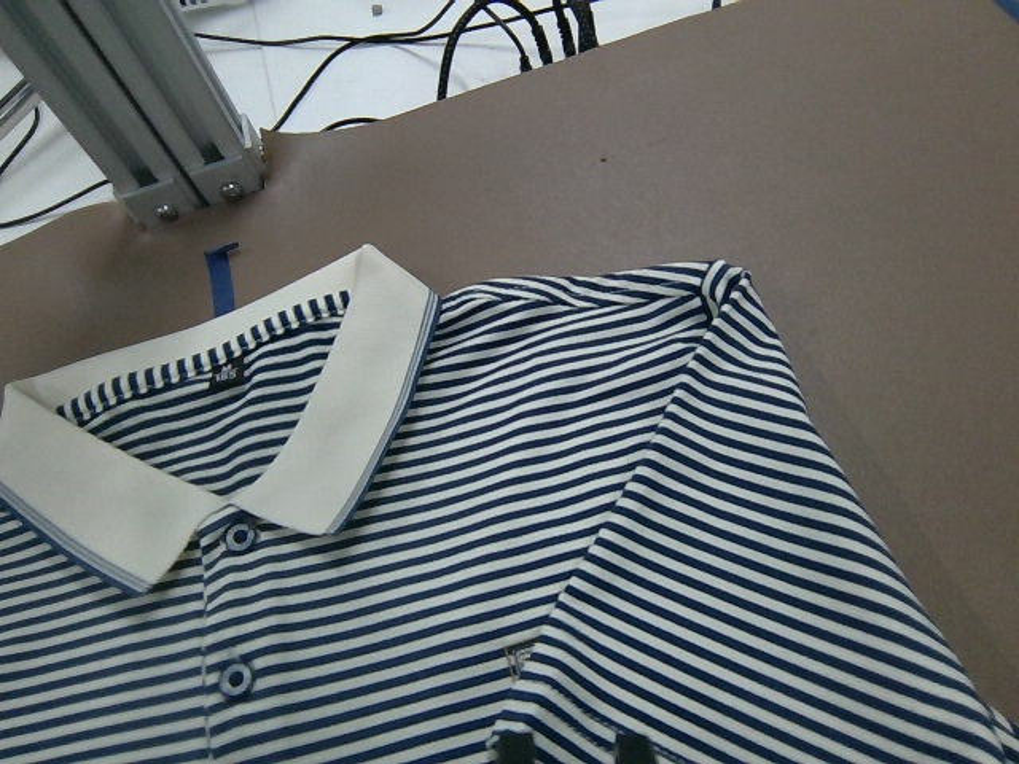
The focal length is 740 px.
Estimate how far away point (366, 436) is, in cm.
27.8
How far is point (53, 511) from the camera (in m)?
0.282
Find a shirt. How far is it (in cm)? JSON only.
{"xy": [359, 518], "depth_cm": 27.0}
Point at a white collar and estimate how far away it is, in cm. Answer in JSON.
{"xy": [115, 513], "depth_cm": 27.8}
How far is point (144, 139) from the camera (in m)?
0.322
